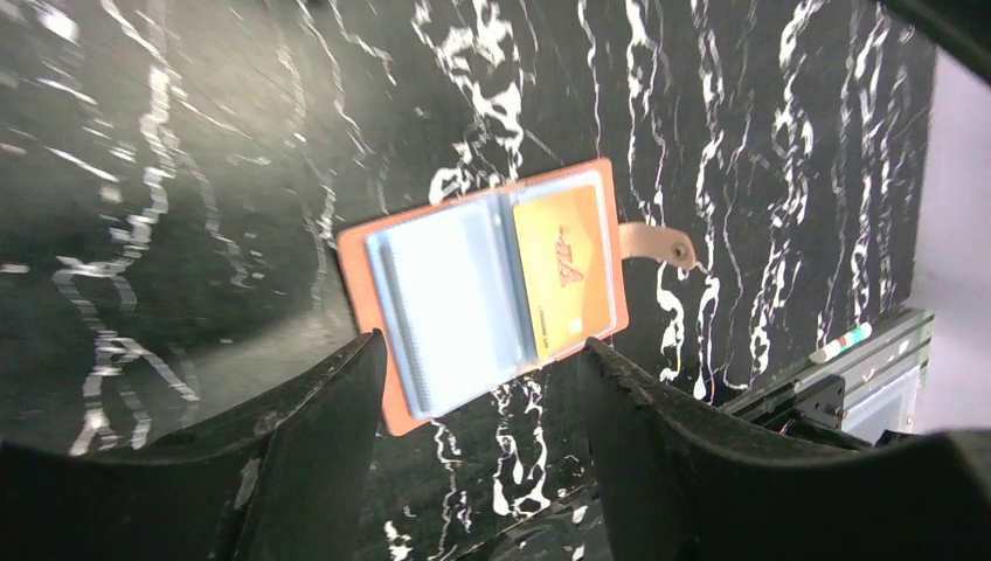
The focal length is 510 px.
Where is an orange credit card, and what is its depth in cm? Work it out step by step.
Pixel: (559, 219)
Endpoints: (555, 194), (578, 344)
Size in the image = sqrt((578 - 555)^2 + (344 - 194)^2) = 152 px
Actual size ≈ 8.6 cm
Depth = focal length * actual size / size in the image = 510 * 8.6 / 152 = 28.9 cm
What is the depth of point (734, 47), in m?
0.33
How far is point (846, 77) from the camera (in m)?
0.40
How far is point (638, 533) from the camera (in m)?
0.10
